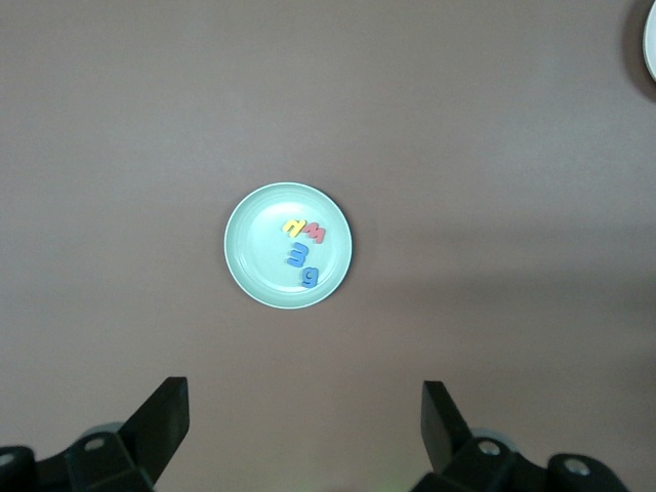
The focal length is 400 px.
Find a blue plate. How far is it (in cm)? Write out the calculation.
Location: (288, 233)
Edge pixels: (224, 245), (351, 245)
Size in pixels = 351 - 224 = 127 px
True size ~ 19.7 cm
Distance = focal length * true size / size in pixels = 400 * 19.7 / 127 = 62.0 cm
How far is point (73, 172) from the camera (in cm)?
63.3
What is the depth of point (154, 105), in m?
0.613
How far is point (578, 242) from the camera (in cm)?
62.7
